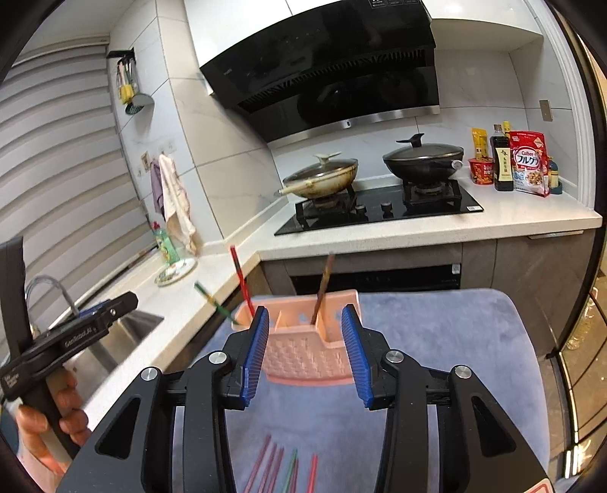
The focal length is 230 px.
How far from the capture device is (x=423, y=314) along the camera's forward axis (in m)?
0.417

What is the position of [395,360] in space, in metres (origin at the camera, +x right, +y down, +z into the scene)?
(0.033, 0.038, 0.075)

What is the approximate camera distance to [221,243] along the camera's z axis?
870 mm

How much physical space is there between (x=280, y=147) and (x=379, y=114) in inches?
22.11

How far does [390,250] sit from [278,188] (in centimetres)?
81.1

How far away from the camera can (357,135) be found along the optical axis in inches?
40.52

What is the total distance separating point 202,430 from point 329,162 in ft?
3.085

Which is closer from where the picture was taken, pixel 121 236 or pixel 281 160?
pixel 121 236

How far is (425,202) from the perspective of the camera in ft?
2.437

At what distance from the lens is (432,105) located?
29.92 inches

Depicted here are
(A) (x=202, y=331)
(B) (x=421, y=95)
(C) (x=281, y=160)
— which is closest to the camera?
(A) (x=202, y=331)

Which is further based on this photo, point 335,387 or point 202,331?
point 202,331

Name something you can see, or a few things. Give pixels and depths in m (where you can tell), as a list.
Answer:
- blue mat (436, 341): 0.350 m
- pink holder (304, 351): 0.314 m
- brown chopstick (323, 290)

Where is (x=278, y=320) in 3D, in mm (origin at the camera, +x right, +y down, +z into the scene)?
(-42, 103, 362)

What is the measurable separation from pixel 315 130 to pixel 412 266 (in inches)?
30.76

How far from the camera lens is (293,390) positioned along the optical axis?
1.170ft

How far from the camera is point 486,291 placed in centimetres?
39.5

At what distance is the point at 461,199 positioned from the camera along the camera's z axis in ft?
2.219
